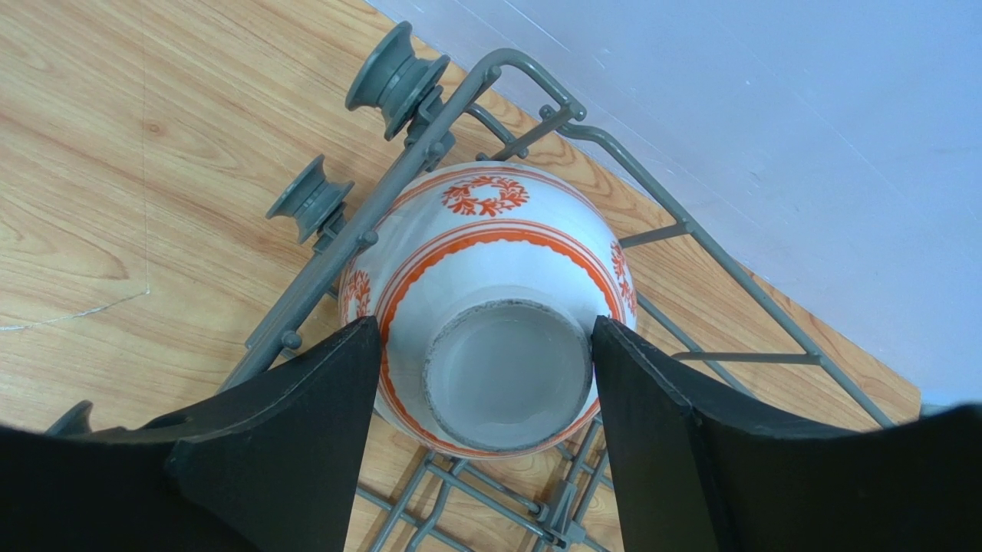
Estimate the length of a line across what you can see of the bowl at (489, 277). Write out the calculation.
Actual size ≈ 8.3 cm
Opposite edges: (382, 353), (624, 255)
Size in the image = sqrt((624 - 382)^2 + (353 - 255)^2) = 261 px
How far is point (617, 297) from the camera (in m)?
0.15
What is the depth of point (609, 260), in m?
0.15
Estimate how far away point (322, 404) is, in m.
0.10
